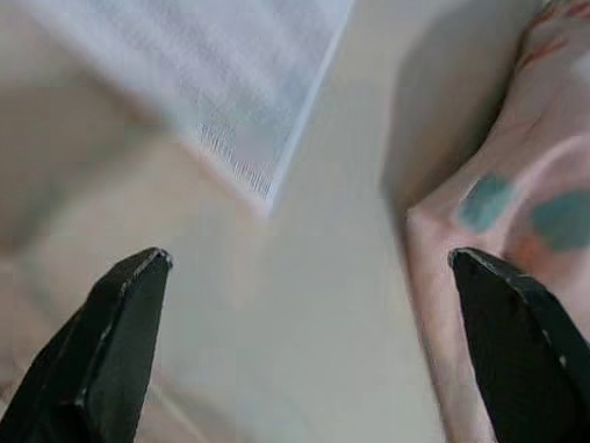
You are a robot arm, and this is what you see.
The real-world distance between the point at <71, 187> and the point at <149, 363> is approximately 2.4 in.
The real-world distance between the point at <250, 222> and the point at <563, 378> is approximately 5.1 in.
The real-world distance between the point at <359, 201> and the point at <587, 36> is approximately 9.1 in.
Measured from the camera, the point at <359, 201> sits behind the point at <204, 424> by 2.0 in.
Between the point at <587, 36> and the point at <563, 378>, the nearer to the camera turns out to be the point at <563, 378>.
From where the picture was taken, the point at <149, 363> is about 3.9 in away.
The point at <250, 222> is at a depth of 7.4 in.
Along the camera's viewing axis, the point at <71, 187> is 5.2 in out.
